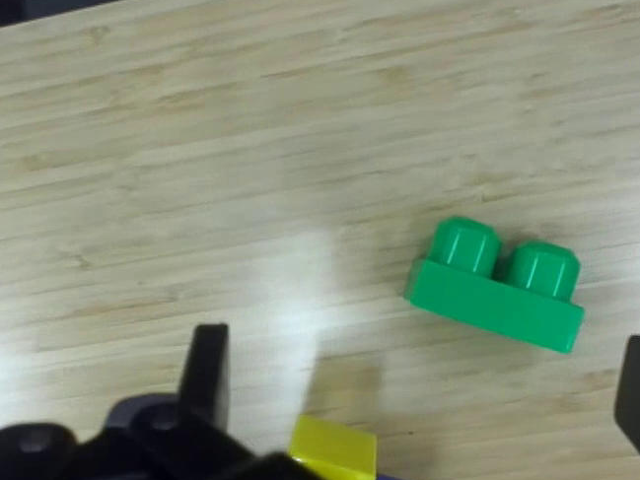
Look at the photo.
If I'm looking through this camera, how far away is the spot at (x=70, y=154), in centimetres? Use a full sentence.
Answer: Measured from the camera, the spot at (x=70, y=154) is 32.4cm away.
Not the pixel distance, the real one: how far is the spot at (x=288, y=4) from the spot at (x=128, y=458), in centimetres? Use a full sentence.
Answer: Going straight from the spot at (x=288, y=4) to the spot at (x=128, y=458) covers 24.2cm.
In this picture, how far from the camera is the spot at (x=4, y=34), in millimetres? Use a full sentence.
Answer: In camera coordinates, the spot at (x=4, y=34) has a depth of 320mm.
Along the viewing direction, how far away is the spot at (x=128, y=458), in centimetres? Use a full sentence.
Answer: In this image, the depth of the spot at (x=128, y=458) is roughly 10.8cm.
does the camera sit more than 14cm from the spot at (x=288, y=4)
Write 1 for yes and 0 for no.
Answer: 1
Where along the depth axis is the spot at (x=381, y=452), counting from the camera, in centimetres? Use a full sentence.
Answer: Relative to the camera, the spot at (x=381, y=452) sits at a depth of 33.2cm.
